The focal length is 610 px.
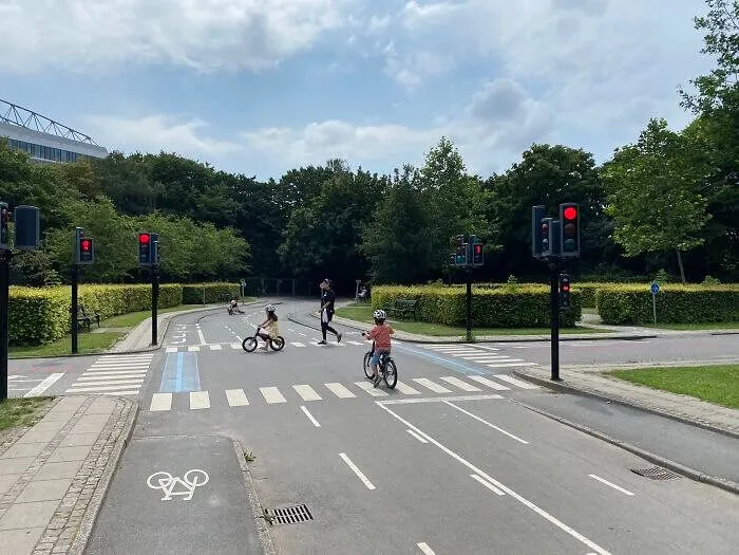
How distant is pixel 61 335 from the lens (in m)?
24.4

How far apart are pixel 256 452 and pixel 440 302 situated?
21.5 meters

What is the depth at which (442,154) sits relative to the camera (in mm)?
52281

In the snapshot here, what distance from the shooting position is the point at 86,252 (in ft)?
67.3

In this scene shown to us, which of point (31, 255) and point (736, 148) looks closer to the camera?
point (736, 148)

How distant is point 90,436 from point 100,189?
6880 cm

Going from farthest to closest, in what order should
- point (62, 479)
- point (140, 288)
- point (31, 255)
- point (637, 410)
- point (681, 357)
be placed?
1. point (140, 288)
2. point (31, 255)
3. point (681, 357)
4. point (637, 410)
5. point (62, 479)

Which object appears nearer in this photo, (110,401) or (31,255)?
(110,401)

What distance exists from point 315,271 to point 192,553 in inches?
2948

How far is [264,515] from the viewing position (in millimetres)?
6297

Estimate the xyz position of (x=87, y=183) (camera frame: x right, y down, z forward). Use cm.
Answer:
(-3151, -1048, 6812)

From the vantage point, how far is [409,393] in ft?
43.0

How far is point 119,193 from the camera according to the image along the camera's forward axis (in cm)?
7250

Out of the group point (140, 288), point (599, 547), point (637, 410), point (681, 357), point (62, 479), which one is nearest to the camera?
point (599, 547)

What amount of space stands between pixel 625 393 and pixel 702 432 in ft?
9.46

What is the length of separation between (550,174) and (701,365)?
51.6 m

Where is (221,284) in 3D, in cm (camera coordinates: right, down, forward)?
(-1540, 77, 6341)

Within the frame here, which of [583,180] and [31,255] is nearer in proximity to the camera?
[31,255]

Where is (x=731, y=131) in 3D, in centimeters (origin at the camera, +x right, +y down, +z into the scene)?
(1114, -449, 1881)

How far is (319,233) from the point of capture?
76375 millimetres

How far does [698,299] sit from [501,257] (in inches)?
1494

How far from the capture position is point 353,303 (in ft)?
186

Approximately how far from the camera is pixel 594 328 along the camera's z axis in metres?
28.4
